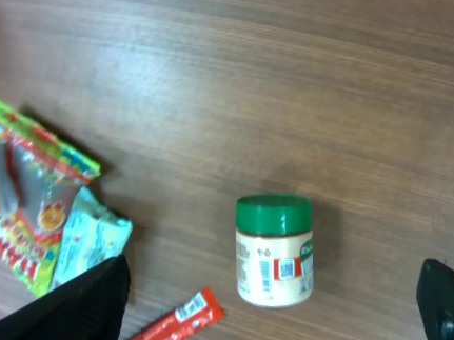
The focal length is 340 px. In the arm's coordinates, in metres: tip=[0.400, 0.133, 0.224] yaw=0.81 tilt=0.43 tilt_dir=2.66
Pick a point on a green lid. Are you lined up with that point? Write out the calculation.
Green lid: at (272, 214)
Going straight down, the gripper lands at: (304, 183)
Error right in the image ≈ -0.023 m
Error up in the image ≈ -0.018 m
Image right, in the arm's axes = (cos(yaw), sin(yaw)) = (cos(0.81), sin(0.81)) = (0.689, 0.724)
Image up, in the arm's axes = (-sin(yaw), cos(yaw)) = (-0.724, 0.689)
Move = error right * image right + error up * image up = -0.023 * (0.689, 0.724) + (-0.018) * (-0.724, 0.689) = (-0.003, -0.029) m
Goal = tip + move = (0.400, 0.133) + (-0.003, -0.029) = (0.397, 0.104) m
Distance to move = sqrt((-0.003)^2 + (-0.029)^2) = 0.029 m
Lined up (within 0.02 m)? 0.029 >= 0.02, so no
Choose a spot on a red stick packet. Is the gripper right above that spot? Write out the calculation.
Red stick packet: at (199, 313)
Going straight down, the gripper lands at: (304, 183)
Error right in the image ≈ -0.106 m
Error up in the image ≈ -0.135 m
Image right, in the arm's axes = (cos(yaw), sin(yaw)) = (cos(0.81), sin(0.81)) = (0.689, 0.724)
Image up, in the arm's axes = (-sin(yaw), cos(yaw)) = (-0.724, 0.689)
Move = error right * image right + error up * image up = -0.106 * (0.689, 0.724) + (-0.135) * (-0.724, 0.689) = (0.025, -0.170) m
Goal = tip + move = (0.400, 0.133) + (0.025, -0.170) = (0.425, -0.037) m
Distance to move = sqrt(0.025^2 + (-0.170)^2) = 0.172 m
Lined up (within 0.02 m)? 0.172 >= 0.02, so no
